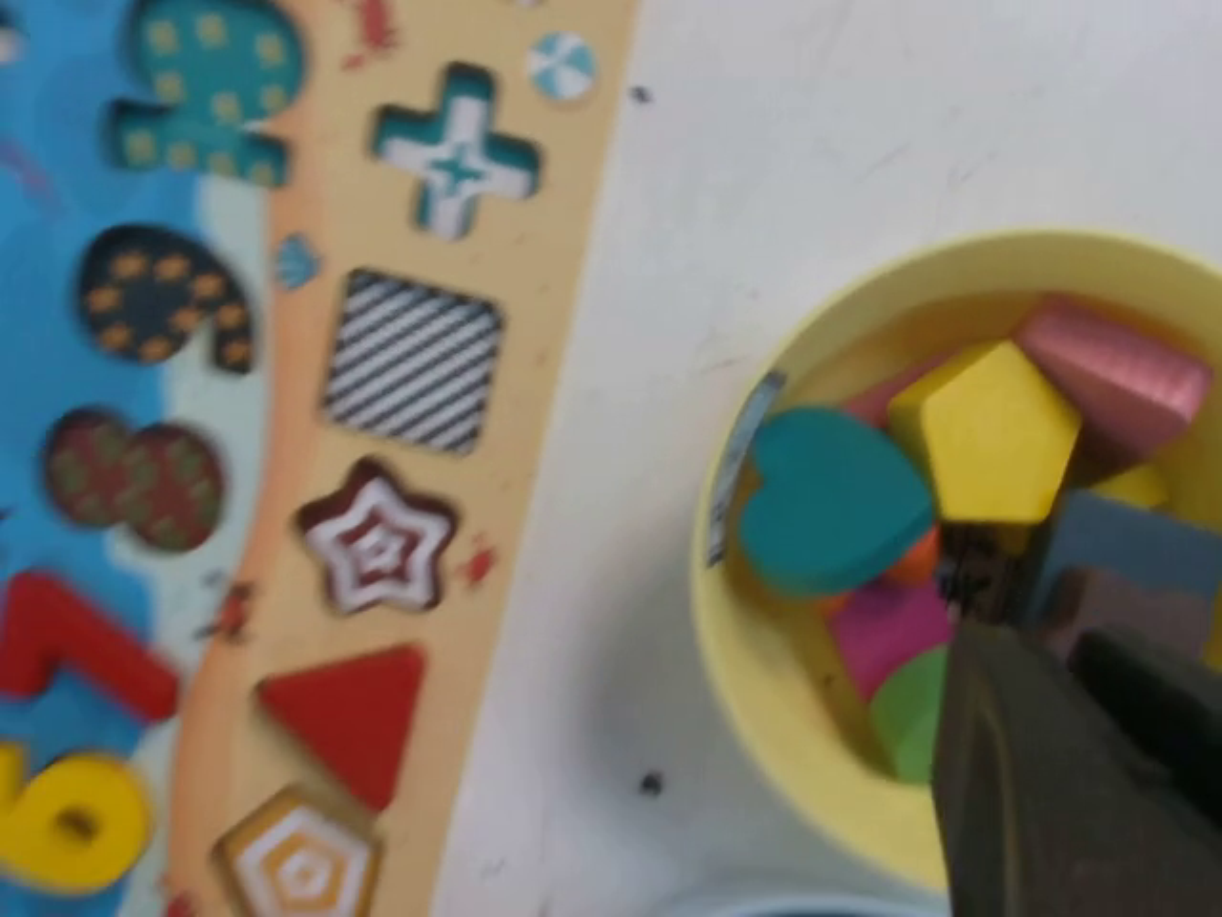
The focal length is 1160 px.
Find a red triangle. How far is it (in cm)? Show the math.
Position in the image: (350, 707)
Edge pixels: (337, 663), (373, 809)
Apparent span = √((373 - 337)² + (809 - 663)²) = 150 px
Physical span ≈ 3.1 cm
Distance from the camera = focal length × physical span / apparent span = 1160 × 3.1 / 150 = 24.0 cm
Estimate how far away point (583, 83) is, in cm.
23.9
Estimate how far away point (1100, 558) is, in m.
0.218
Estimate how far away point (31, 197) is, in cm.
24.6
